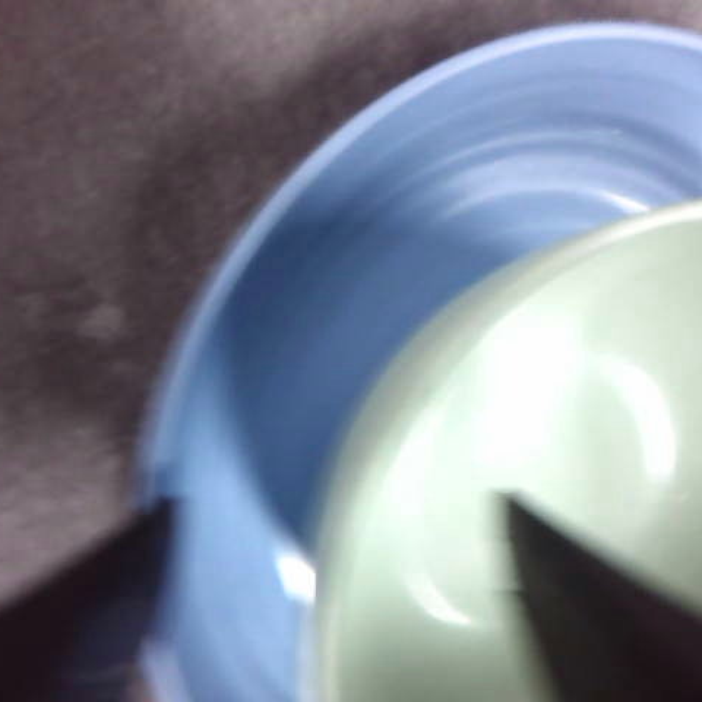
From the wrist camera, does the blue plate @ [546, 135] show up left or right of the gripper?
Right
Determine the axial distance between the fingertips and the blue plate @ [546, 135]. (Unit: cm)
5.6cm
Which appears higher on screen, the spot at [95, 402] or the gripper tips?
The spot at [95, 402]
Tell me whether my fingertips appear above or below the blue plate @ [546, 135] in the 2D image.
Below
